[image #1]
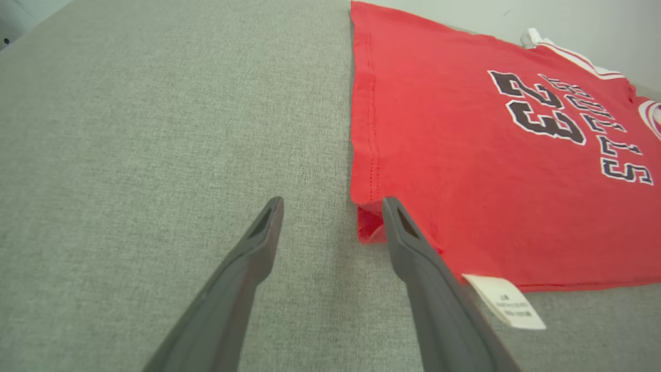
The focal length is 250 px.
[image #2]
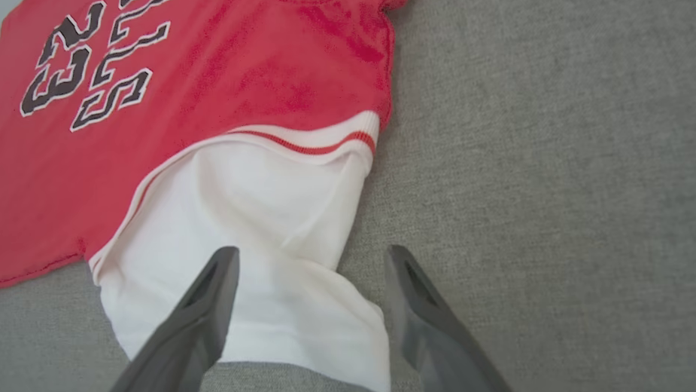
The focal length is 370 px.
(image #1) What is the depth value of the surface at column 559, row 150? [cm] Approximately 19.9 centimeters.
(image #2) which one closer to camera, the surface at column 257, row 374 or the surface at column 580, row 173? The surface at column 580, row 173 is in front.
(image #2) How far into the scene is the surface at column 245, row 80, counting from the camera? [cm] The camera is 16.7 centimeters from the surface at column 245, row 80.
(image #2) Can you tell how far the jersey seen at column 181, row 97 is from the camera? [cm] 18.4 centimeters, roughly.
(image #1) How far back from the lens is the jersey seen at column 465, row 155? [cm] 17.5 centimeters or so.
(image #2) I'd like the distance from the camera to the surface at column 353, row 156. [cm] I'd estimate 12.9 centimeters.
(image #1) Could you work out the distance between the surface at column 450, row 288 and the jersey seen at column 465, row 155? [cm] About 13.4 centimeters.
